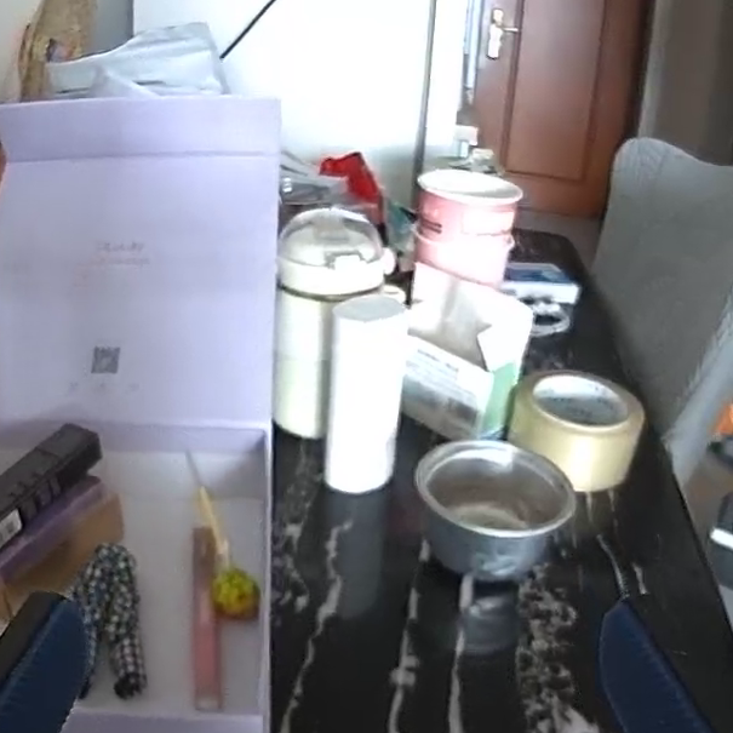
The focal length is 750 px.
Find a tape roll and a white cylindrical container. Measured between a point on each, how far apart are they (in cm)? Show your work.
Tape roll: at (585, 436), depth: about 51.0 cm
White cylindrical container: at (370, 327), depth: about 45.8 cm
Gap across the image: about 17.1 cm
Depth gap = 51.0 - 45.8 = 5.2 cm
Total distance = sqrt(gap across the image^2 + depth gap^2) = sqrt(17.1^2 + 5.2^2) = 17.9 cm
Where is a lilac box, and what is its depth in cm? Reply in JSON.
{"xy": [120, 301], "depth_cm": 49.1}
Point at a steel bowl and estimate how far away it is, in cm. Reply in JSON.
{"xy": [497, 503], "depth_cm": 48.8}
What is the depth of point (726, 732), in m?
0.074
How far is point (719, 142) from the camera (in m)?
2.760
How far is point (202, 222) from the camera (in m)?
0.520
